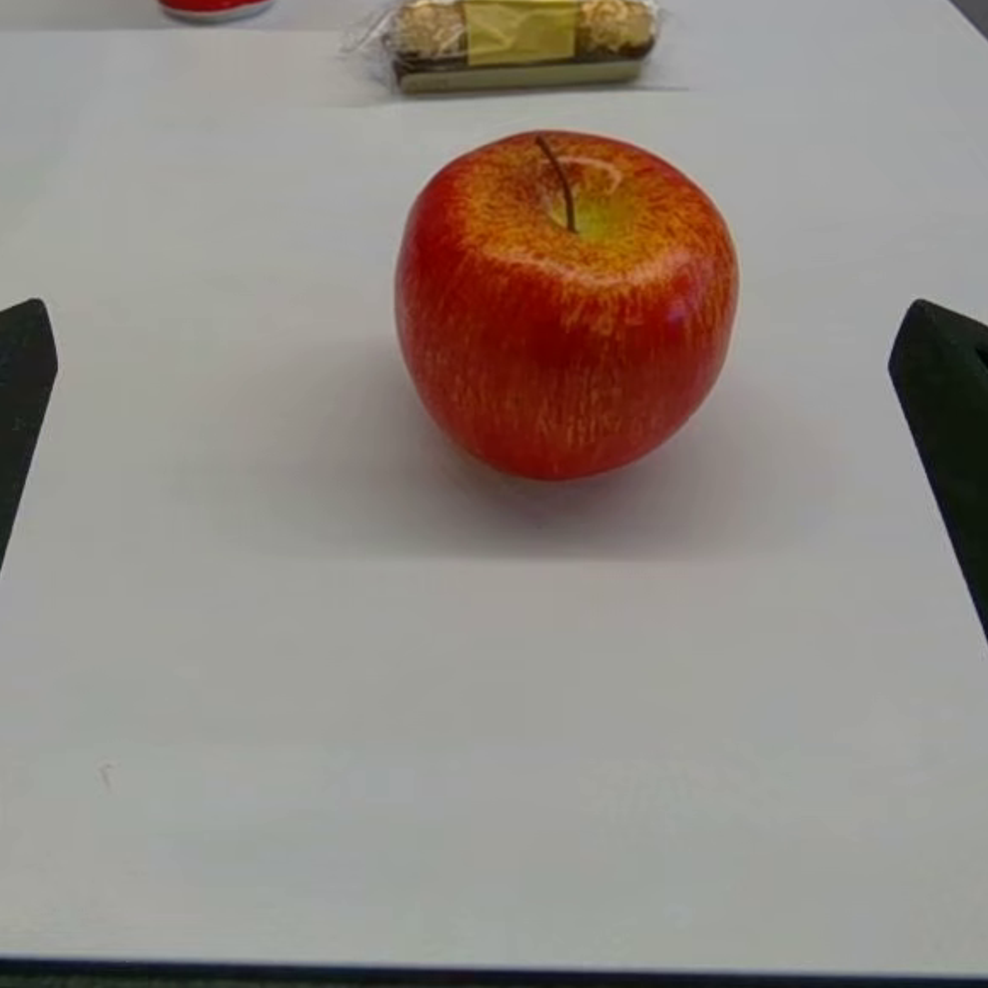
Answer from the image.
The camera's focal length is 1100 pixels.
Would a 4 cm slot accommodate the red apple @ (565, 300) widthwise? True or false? False
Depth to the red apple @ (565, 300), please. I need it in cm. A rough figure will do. Around 24 cm
